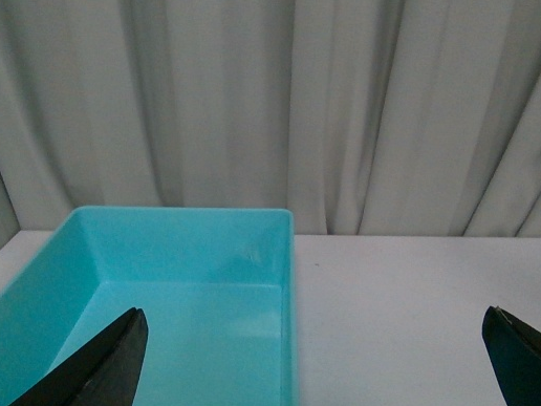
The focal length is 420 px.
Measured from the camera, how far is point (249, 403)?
355 millimetres

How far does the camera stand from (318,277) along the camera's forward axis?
517 millimetres

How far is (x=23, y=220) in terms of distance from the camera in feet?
1.962

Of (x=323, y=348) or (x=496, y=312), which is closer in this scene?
(x=496, y=312)

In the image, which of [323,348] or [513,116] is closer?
[323,348]

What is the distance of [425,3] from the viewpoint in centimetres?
42.8

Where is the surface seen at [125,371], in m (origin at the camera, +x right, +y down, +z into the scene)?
(-0.030, 0.035, 0.086)

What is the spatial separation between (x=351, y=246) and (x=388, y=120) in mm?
179

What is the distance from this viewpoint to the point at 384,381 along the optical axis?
383mm

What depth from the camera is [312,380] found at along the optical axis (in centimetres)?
38.3

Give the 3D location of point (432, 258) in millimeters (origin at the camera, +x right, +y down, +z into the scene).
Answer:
(216, 74, 554)

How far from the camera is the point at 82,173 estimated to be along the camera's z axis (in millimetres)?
553

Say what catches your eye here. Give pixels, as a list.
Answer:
- turquoise bin [287,281]

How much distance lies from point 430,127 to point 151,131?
335mm

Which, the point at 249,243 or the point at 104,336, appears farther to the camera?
the point at 249,243

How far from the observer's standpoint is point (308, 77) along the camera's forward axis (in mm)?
465

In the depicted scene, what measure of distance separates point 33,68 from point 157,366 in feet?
1.187

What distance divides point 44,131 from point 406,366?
0.496 metres
